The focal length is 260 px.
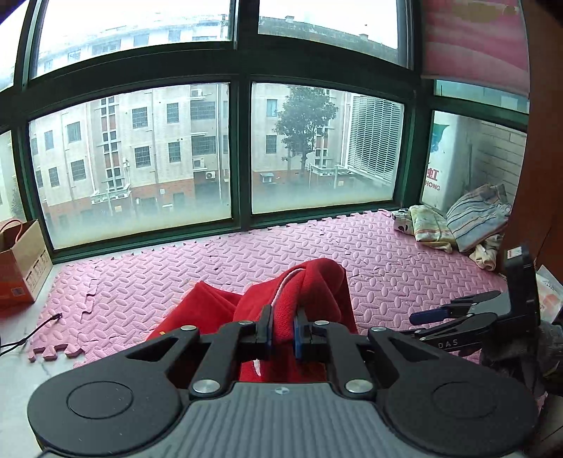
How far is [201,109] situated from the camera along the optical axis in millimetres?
558

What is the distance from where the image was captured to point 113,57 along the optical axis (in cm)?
37.8

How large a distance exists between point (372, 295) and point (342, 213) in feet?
1.331

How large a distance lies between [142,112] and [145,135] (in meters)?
0.062

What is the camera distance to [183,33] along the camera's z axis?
43.3cm

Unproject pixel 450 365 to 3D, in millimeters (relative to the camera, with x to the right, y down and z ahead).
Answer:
(50, 35, 61)

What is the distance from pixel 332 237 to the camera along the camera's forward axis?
0.665 m

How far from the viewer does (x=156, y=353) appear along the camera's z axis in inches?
3.05

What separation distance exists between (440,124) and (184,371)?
4.084 ft

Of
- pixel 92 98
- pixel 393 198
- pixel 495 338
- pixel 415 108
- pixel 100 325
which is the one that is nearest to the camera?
pixel 495 338

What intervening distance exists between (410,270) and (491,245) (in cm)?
26.8

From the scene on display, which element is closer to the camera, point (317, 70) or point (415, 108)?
point (317, 70)

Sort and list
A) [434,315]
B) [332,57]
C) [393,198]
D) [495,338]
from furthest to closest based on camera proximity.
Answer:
[393,198], [332,57], [434,315], [495,338]

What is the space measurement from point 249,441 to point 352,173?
2.824ft

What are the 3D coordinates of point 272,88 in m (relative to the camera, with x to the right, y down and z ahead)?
(-0.029, -0.416, 0.592)

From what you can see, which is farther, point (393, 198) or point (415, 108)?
point (393, 198)

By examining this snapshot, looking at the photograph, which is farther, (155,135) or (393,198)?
(393,198)

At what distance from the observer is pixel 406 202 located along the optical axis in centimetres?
90.3

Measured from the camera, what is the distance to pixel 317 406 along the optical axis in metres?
0.053

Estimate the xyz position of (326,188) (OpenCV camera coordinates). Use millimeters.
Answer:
(135, -189, 808)

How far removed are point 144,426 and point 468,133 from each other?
130.2cm

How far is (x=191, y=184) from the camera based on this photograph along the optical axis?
64.1cm

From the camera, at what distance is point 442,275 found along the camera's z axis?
51.3 centimetres
